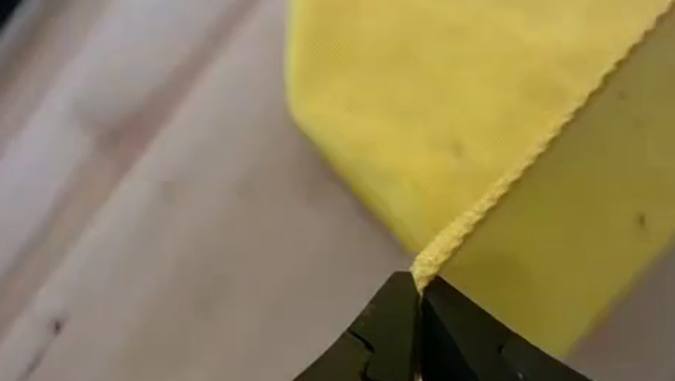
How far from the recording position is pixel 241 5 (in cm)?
20.9

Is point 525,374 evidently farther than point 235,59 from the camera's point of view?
No

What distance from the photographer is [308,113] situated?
19.2cm

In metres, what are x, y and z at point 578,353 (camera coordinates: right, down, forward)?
(0.091, 0.061, 0.167)

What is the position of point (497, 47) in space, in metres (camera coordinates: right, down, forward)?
(0.060, -0.053, 0.174)

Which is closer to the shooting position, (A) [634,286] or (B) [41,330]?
(A) [634,286]

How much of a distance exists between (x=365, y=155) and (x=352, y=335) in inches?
4.60

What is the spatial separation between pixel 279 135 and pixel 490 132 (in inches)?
3.37

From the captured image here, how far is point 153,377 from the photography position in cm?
20.8

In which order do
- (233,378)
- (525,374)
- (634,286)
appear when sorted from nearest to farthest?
(525,374)
(634,286)
(233,378)

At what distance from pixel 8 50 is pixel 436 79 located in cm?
20.0

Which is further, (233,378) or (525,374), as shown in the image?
(233,378)

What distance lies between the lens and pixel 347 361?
6.4 cm

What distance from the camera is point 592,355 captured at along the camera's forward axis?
0.545 feet

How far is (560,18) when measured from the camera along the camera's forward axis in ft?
0.55

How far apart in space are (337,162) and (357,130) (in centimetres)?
1.5

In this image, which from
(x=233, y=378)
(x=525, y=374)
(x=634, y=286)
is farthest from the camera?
(x=233, y=378)

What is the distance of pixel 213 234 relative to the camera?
0.673 ft

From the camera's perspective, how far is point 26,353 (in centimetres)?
22.3

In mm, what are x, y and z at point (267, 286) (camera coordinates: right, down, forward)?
(-29, 40, 198)

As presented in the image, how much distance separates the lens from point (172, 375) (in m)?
0.21

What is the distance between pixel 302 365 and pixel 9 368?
14.0cm

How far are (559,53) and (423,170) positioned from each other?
0.07 m
